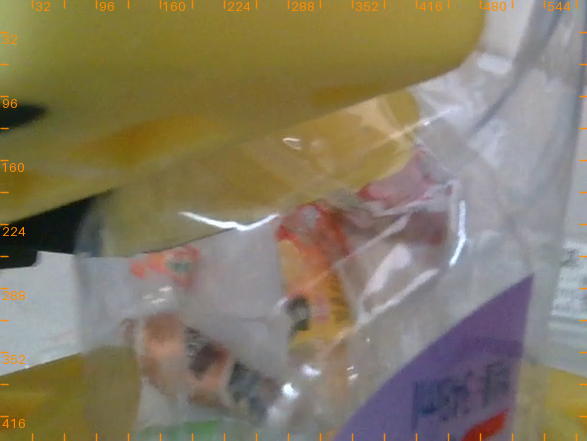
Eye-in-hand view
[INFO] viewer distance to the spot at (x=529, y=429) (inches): 2.7
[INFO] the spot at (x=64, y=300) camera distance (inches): 20.7
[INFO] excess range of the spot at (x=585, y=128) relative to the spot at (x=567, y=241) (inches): 4.1
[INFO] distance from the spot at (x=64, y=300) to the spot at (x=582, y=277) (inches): 20.2
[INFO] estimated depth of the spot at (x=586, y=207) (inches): 16.1
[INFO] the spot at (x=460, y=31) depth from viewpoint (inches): 1.4
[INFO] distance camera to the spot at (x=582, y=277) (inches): 13.0
